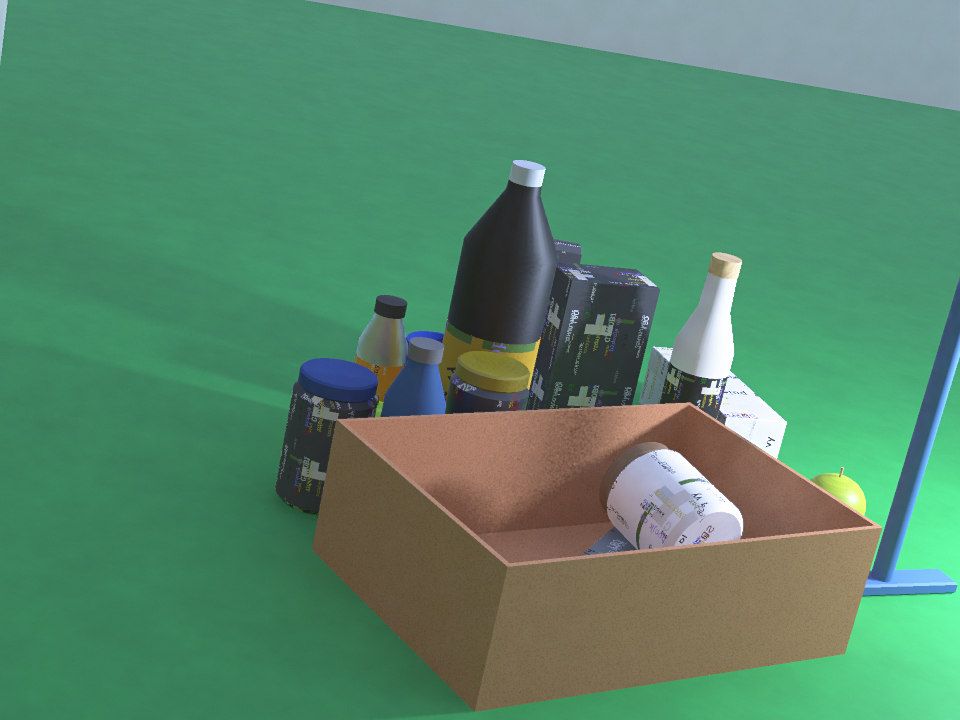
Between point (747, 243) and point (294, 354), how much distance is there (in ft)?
3.482

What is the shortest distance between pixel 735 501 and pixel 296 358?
539 millimetres

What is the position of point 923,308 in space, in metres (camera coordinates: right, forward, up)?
(0.641, 2.706, 0.074)

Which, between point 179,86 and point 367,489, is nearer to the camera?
point 367,489

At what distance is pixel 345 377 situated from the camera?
63.68 inches

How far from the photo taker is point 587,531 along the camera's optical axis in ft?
5.624

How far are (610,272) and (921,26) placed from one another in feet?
8.974

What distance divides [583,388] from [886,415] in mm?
484

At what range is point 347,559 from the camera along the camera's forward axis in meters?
1.523

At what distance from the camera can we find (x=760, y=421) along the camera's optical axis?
1902mm

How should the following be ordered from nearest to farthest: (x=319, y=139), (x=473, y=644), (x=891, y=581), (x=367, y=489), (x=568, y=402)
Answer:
(x=473, y=644), (x=367, y=489), (x=891, y=581), (x=568, y=402), (x=319, y=139)

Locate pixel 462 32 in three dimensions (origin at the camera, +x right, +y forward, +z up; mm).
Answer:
(-39, 4128, 723)

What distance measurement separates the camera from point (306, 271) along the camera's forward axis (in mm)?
2286

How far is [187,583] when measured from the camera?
1472mm

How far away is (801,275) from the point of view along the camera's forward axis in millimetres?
2743

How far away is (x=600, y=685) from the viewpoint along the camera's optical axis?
143.8cm

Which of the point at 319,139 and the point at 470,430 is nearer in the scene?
the point at 470,430
